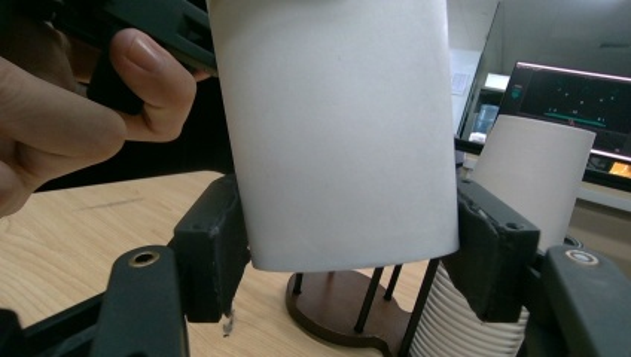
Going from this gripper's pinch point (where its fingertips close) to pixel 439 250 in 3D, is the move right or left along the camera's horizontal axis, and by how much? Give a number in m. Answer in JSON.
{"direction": "right", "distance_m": 0.020}

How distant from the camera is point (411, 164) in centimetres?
7.1

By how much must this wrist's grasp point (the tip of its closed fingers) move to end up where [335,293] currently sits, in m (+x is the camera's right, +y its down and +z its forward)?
(0.011, 0.102, 0.190)

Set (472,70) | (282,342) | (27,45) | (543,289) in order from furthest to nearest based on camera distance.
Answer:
(472,70)
(282,342)
(27,45)
(543,289)

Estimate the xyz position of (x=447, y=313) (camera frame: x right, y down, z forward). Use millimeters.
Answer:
(90, 92, 218)

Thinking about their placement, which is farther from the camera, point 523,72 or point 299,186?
point 523,72

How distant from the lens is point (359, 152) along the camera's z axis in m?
0.068

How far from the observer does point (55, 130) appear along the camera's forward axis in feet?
0.306

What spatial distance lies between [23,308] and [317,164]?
10.95 inches

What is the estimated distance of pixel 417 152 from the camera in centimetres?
7.1

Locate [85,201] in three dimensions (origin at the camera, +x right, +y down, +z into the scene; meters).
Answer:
(-0.293, 0.030, 0.411)

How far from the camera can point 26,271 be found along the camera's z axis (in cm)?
26.5

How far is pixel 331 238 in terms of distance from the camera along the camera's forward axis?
0.228 feet

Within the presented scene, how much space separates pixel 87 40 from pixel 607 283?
171 mm

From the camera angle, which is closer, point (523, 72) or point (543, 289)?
point (543, 289)

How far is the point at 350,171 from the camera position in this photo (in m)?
0.069

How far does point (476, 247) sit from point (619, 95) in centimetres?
156.2

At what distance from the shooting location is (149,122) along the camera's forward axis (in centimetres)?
14.0

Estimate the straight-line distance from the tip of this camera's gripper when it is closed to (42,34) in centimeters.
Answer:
12.4

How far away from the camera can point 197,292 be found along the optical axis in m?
0.067

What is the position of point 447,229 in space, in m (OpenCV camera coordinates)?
(0.031, 0.012, 0.076)

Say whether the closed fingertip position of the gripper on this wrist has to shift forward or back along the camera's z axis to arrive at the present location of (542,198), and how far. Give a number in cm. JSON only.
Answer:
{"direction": "forward", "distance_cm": 7.7}

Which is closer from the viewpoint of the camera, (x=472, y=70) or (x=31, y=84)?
(x=31, y=84)

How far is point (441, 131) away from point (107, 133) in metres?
0.099

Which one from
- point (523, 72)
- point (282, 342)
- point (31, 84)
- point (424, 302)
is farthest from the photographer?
point (523, 72)

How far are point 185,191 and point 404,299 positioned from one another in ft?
1.197

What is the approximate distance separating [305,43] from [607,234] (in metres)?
1.562
